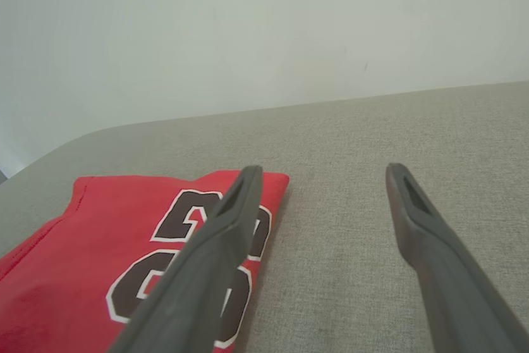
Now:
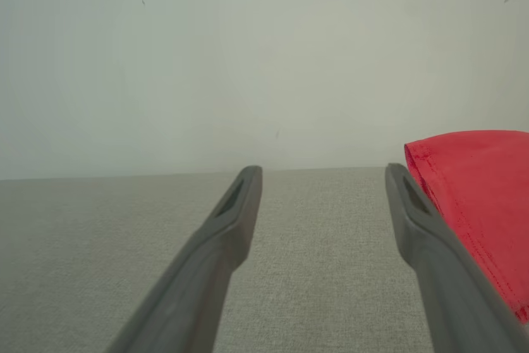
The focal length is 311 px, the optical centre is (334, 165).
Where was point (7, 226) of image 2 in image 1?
[152, 150]
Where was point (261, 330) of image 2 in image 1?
hidden
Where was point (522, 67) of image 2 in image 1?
out of view
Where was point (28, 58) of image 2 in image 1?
[130, 10]
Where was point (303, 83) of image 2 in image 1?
[394, 4]
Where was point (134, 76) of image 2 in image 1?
[227, 17]
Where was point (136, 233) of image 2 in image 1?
[268, 146]
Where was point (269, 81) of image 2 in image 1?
[358, 6]
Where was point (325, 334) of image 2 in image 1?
[484, 212]
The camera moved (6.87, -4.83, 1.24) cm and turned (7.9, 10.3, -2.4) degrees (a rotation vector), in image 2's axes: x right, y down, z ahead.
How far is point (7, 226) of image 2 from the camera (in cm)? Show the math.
In image 1: (152, 150)
Lens distortion: too large to triangulate
Depth ≈ 33.2 cm
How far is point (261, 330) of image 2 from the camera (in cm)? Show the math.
In image 1: hidden, so can't triangulate
Depth ≈ 21.3 cm
